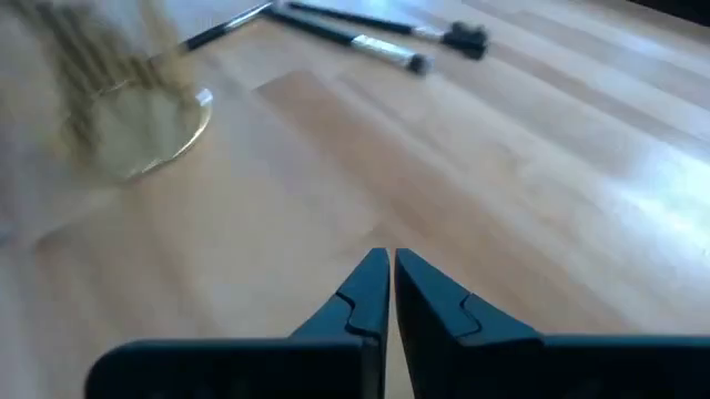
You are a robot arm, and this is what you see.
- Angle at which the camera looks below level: 52 deg
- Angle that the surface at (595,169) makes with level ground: 0 deg
